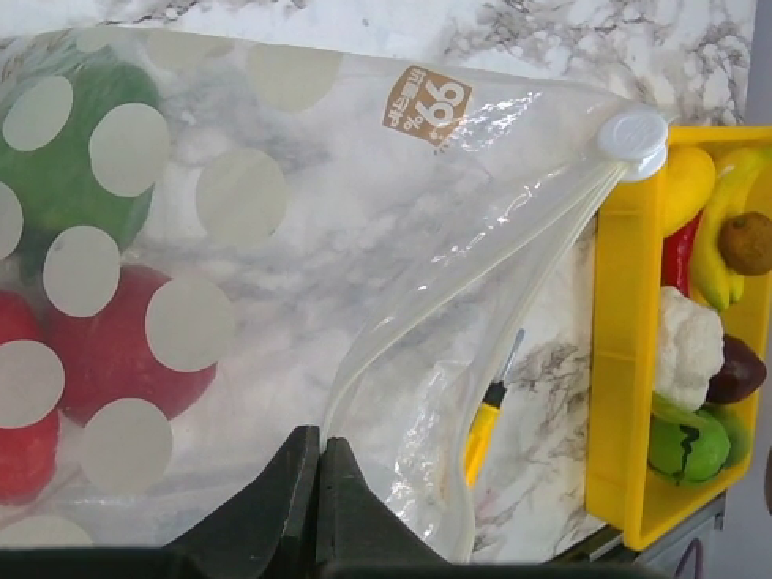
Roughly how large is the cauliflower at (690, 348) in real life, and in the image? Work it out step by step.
Physical span: about 9.4 cm
Endpoints: (685, 409), (694, 302)
Span in pixels = sqrt((694 - 685)^2 + (409 - 302)^2) = 107 px
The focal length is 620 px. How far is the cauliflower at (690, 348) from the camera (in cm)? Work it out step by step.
Distance from the camera = focal length * physical span / span in pixels = 620 * 9.4 / 107 = 54.5 cm
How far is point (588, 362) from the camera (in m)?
0.572
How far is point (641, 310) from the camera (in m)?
0.508
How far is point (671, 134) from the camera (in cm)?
47.1
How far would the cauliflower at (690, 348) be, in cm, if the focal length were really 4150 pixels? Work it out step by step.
Distance from the camera = focal length * physical span / span in pixels = 4150 * 9.4 / 107 = 364.6 cm
